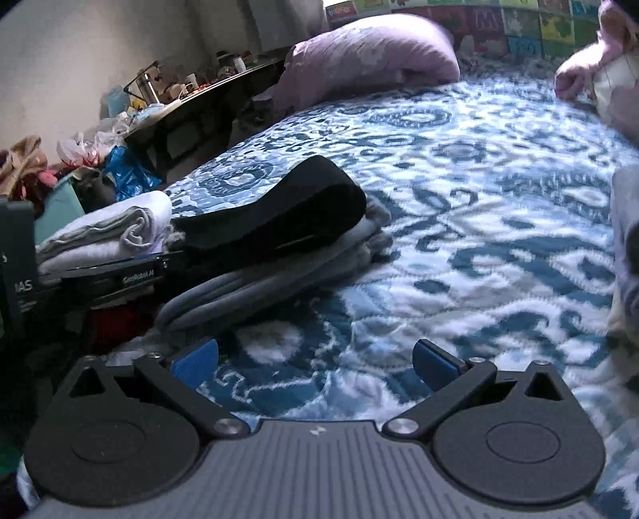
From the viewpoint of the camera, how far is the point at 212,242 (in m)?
0.267

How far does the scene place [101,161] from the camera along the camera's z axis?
900mm

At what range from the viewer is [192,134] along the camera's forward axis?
1.644m

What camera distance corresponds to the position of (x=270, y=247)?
0.853ft

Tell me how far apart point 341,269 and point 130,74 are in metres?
1.838

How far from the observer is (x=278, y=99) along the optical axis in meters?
1.065

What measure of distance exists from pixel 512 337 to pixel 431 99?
712 millimetres

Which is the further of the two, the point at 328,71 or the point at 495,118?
the point at 328,71

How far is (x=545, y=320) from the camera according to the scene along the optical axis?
0.182m

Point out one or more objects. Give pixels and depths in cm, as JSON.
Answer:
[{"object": "grey garment", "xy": [256, 279], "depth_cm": 25.7}]

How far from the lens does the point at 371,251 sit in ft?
0.922

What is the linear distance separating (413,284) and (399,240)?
0.064 metres

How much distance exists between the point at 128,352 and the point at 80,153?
112.2cm

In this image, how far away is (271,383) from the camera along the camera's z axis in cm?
22.1

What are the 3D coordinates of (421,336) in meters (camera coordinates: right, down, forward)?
(0.080, 0.050, 0.213)

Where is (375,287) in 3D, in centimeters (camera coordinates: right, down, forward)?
(5.2, 1.5, 26.1)

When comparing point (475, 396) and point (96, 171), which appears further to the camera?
point (96, 171)

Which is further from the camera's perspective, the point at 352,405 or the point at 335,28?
the point at 335,28
